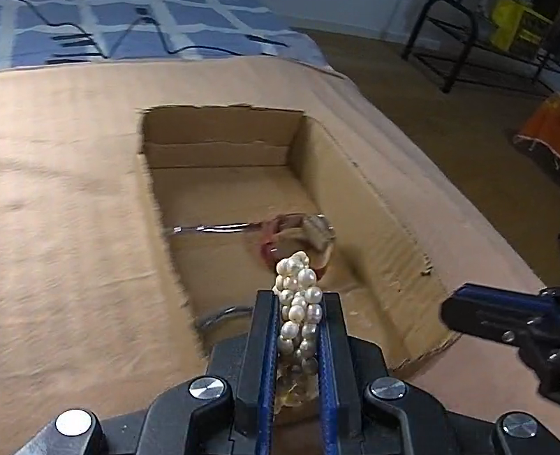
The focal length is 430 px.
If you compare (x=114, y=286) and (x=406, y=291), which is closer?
(x=114, y=286)

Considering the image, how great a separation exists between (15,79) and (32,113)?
0.252 ft

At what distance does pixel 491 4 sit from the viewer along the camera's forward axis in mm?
1912

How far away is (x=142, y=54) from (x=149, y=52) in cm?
1.4

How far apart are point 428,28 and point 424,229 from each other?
6.798ft

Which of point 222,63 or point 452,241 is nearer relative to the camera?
point 452,241

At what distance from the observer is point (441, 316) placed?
19.4cm

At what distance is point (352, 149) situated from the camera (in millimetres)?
504

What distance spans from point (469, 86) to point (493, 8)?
19.86 inches

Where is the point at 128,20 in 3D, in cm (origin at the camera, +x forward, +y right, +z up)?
(66.3, -27.1, 35.9)

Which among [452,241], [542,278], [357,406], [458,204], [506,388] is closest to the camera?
[357,406]

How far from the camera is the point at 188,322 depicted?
21.2cm

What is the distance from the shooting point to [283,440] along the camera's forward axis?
24.3 centimetres

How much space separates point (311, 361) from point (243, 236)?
246 millimetres

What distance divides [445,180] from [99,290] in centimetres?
44.0

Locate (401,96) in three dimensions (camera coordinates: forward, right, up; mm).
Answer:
(1590, 478, 510)

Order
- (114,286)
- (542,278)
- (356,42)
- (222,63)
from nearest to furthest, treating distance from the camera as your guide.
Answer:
(114,286)
(222,63)
(542,278)
(356,42)

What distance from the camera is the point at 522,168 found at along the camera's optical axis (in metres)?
1.447

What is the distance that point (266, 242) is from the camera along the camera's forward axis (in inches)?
13.15

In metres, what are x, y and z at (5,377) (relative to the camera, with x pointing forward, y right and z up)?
(0.213, -0.167, -0.095)

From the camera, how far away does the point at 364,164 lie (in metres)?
0.489

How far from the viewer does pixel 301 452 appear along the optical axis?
24.0 cm

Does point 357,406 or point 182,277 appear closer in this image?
point 357,406
